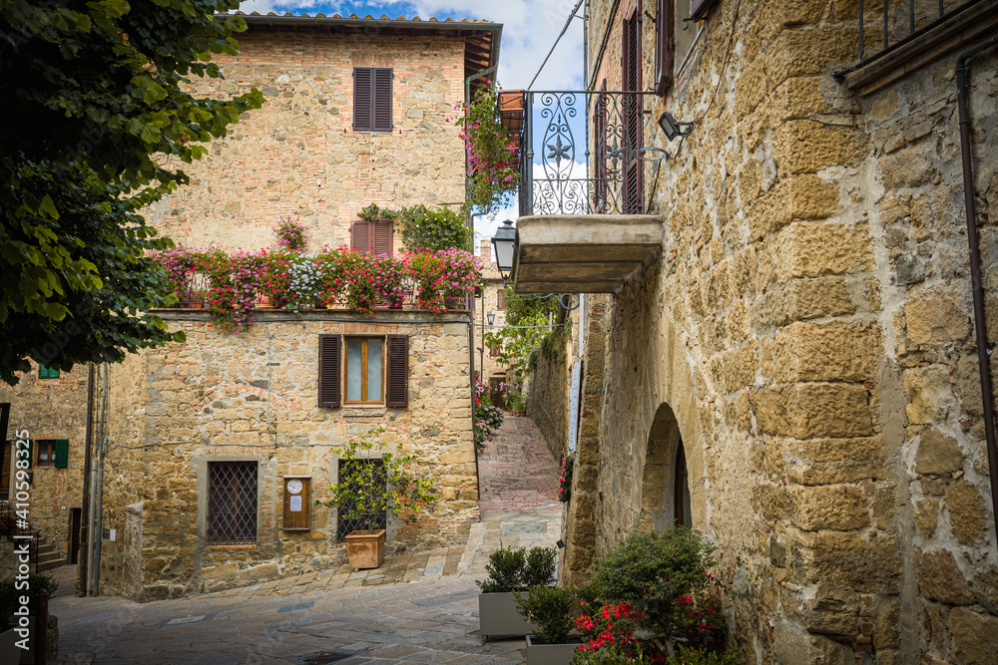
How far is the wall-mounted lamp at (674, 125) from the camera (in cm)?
400.4
